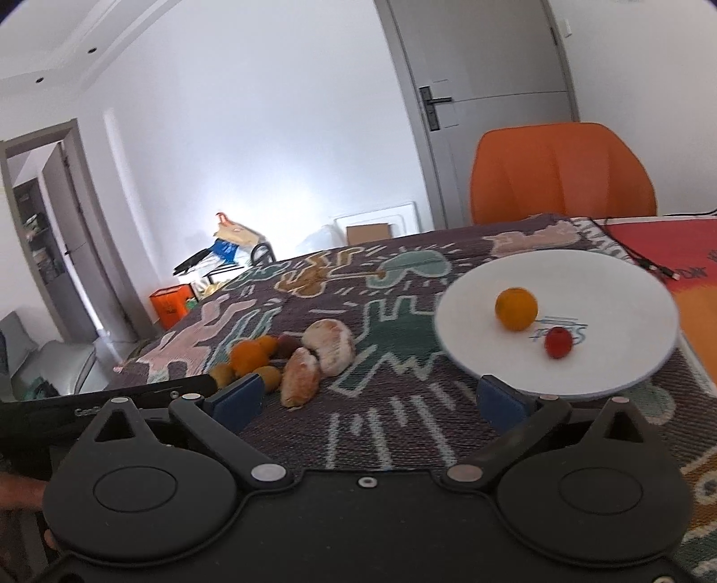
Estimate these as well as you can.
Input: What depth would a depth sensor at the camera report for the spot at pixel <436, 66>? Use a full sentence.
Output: By my estimate, the spot at pixel <436, 66> is 4.4 feet from the camera.
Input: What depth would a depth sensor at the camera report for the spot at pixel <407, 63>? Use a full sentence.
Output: By my estimate, the spot at pixel <407, 63> is 4.5 feet from the camera.
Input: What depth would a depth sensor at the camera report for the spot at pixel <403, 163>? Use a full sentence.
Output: By my estimate, the spot at pixel <403, 163> is 5.4 feet from the camera.
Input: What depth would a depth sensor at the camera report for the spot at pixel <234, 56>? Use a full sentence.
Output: By my estimate, the spot at pixel <234, 56> is 4.9 feet from the camera.
